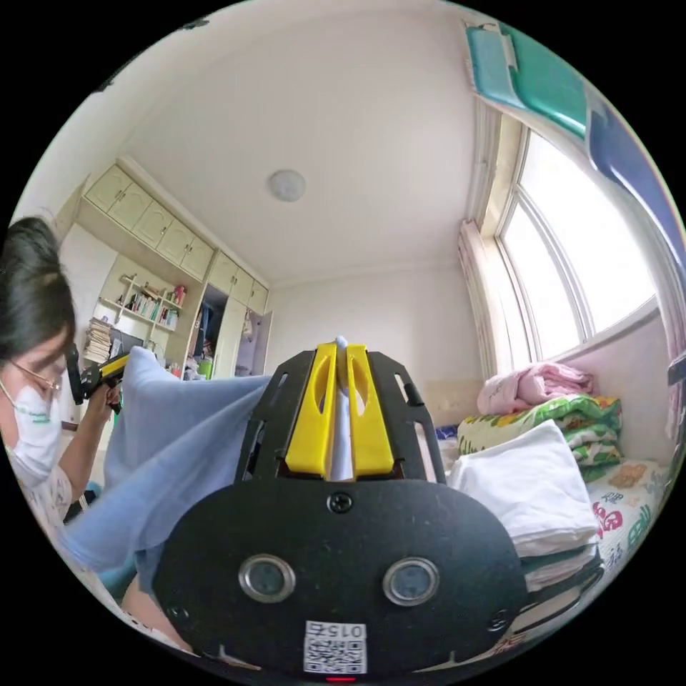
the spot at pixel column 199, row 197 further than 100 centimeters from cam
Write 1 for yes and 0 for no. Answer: 1
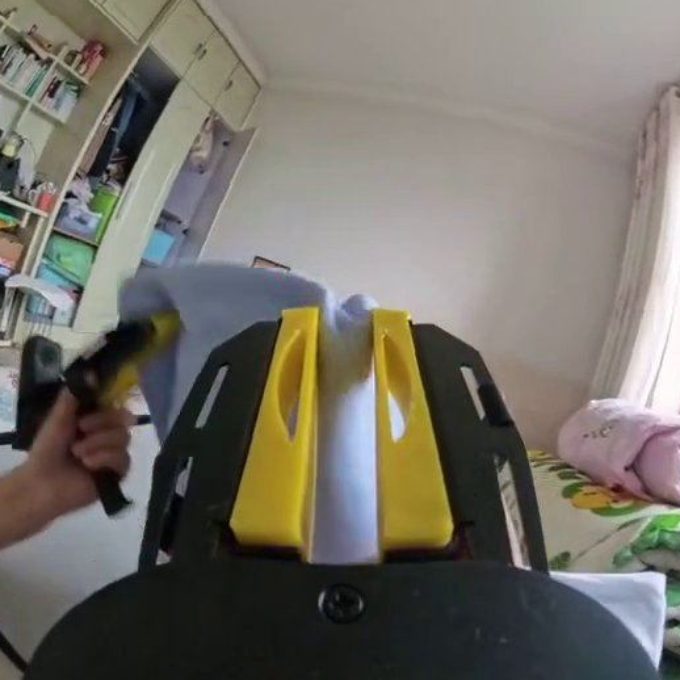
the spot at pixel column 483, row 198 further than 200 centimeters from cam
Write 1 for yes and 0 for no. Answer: 1
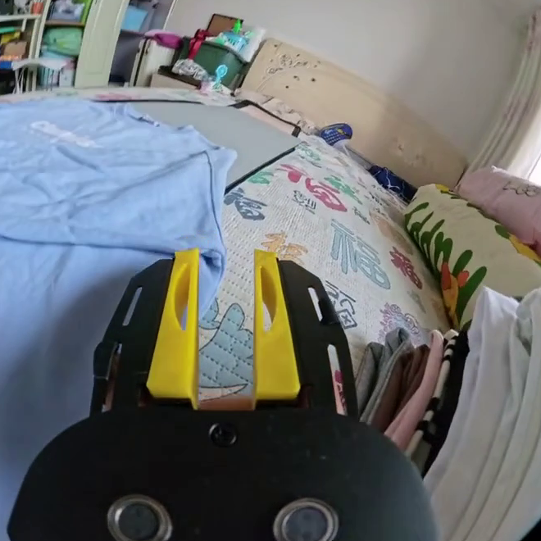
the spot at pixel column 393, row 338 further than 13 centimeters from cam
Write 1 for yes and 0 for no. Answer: 1
